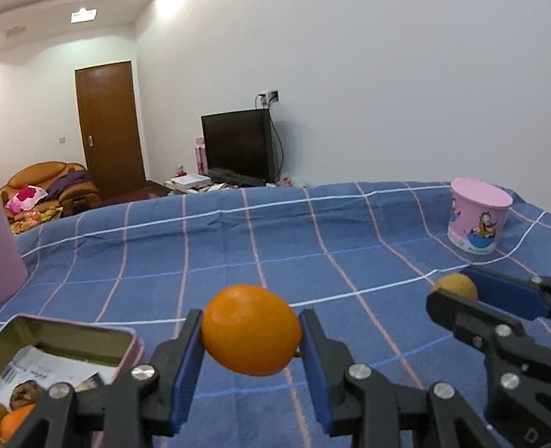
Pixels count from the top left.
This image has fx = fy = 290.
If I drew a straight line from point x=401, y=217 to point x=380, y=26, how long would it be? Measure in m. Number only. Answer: 1.03
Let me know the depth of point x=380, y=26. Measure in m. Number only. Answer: 0.96
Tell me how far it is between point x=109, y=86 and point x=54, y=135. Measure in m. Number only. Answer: 1.07
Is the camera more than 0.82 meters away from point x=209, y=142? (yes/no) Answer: yes
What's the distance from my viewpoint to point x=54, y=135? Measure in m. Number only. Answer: 2.99
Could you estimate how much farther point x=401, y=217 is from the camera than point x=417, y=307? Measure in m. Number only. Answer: 0.16
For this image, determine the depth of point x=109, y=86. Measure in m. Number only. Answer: 3.36
